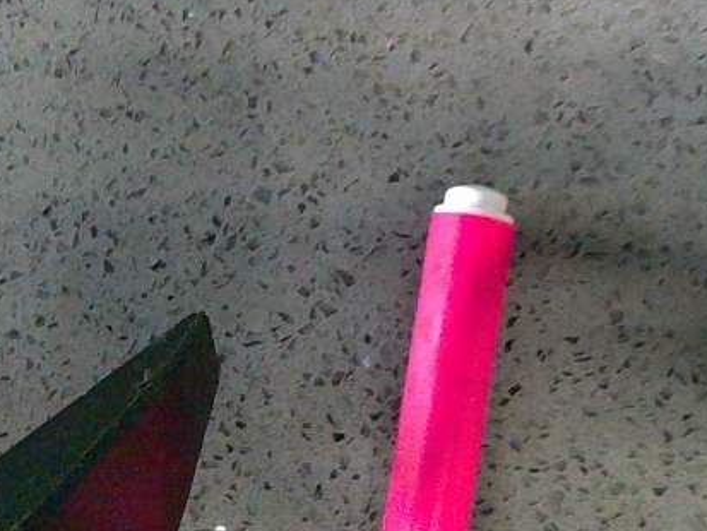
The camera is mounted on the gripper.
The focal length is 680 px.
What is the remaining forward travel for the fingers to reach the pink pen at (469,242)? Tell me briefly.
The axial distance from the jaws to the pink pen at (469,242) is 0.9 inches.
